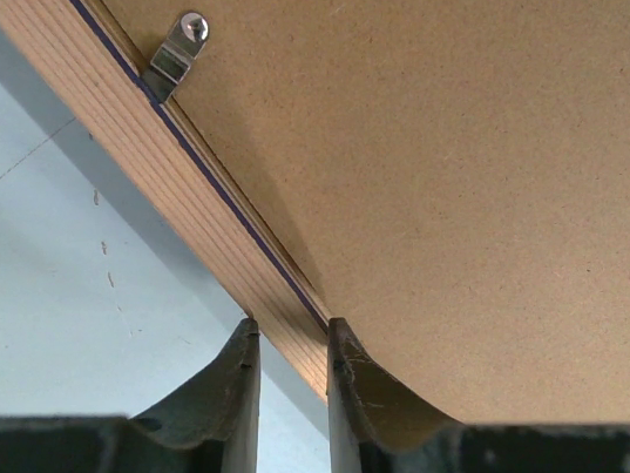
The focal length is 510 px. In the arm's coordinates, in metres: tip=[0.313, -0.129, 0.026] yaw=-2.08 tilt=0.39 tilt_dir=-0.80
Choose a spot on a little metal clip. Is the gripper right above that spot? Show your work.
Little metal clip: pixel (183, 49)
Spot straight below the gripper: (294, 315)
Offset right in the picture ≈ -0.025 m
Offset up in the picture ≈ 0.077 m
Picture right, in the arm's axes = (cos(yaw), sin(yaw)) = (cos(-2.08), sin(-2.08)) = (-0.487, -0.873)
Picture up, in the arm's axes = (-sin(yaw), cos(yaw)) = (0.873, -0.487)
Move = offset right · picture right + offset up · picture up = -0.025 · (-0.487, -0.873) + 0.077 · (0.873, -0.487) = (0.079, -0.016) m
New position = tip + move = (0.313, -0.129) + (0.079, -0.016) = (0.392, -0.145) m
Length of the move = √(0.079² + (-0.016)²) = 0.081 m
Lined up (within 0.02 m)? 0.081 ≥ 0.02, so no
